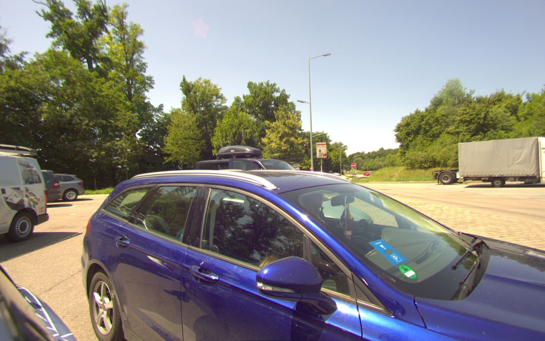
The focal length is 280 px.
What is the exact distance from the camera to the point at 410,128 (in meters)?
46.0

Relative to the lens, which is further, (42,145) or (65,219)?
(42,145)

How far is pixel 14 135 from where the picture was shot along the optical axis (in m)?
21.1

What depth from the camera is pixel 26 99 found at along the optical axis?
25193 millimetres

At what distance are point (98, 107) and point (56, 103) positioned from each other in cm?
320

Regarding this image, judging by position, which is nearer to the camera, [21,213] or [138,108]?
[21,213]

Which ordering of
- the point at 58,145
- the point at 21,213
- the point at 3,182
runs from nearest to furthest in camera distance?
the point at 3,182
the point at 21,213
the point at 58,145

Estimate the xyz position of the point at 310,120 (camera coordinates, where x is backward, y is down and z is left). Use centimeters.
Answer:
(-2711, -453, -403)

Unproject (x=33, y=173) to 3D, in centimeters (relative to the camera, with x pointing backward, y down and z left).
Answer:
(-681, 10, 565)

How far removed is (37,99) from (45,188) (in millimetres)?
24006

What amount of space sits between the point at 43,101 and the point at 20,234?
25.4m

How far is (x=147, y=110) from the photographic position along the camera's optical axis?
37.3 meters

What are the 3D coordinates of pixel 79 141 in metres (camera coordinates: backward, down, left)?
(-27.00, -2.60, 17.95)

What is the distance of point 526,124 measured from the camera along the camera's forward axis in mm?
34140

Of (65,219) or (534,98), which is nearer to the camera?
(65,219)

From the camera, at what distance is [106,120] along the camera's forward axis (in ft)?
94.1

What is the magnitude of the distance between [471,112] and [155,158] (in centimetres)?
4147

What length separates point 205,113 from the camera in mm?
47478

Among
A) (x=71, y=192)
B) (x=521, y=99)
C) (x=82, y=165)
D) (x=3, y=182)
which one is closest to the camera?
(x=3, y=182)

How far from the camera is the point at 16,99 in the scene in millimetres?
21911

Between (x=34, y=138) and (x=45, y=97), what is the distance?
12.8 feet

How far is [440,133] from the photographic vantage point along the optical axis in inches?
2018

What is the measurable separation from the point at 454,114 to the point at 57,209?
51.7 m
